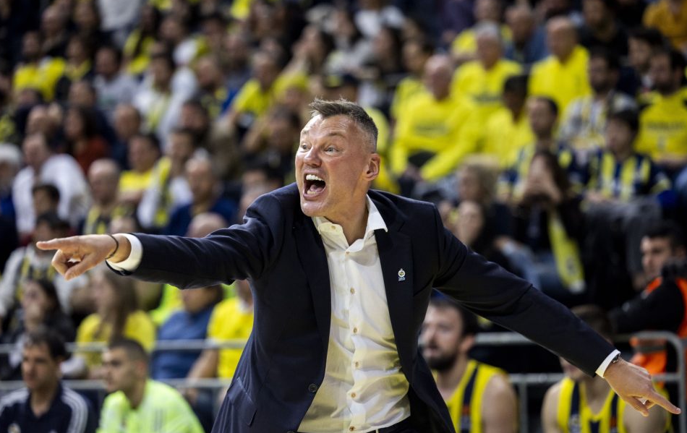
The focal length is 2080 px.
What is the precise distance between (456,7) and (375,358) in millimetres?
17590

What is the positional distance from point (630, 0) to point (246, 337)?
25.5 ft

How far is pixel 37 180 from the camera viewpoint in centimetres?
2264

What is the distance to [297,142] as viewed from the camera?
20.7 m

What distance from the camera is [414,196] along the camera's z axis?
18.5m

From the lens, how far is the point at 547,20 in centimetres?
2175

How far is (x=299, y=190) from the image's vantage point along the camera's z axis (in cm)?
788

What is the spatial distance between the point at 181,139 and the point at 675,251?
333 inches

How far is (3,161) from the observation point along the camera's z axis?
926 inches

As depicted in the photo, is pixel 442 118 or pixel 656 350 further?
pixel 442 118

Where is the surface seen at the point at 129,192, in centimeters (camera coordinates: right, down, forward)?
(-219, -25, 2131)

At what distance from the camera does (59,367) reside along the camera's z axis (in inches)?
571

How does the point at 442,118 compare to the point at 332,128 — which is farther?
the point at 442,118

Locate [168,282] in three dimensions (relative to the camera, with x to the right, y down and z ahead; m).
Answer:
(-0.57, 0.22, 6.78)

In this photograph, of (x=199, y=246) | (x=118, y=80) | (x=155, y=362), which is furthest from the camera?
(x=118, y=80)

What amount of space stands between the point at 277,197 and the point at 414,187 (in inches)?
441

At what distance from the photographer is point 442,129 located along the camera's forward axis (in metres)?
20.3

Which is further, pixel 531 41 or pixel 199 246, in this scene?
pixel 531 41

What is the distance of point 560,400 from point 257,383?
16.2 ft

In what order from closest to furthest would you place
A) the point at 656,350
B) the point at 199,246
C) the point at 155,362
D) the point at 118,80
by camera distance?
the point at 199,246 → the point at 656,350 → the point at 155,362 → the point at 118,80

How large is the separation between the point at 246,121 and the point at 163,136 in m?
1.47

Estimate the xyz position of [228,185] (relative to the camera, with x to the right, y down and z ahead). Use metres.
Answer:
(-1.16, -0.31, 20.84)

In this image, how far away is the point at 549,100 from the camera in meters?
17.7
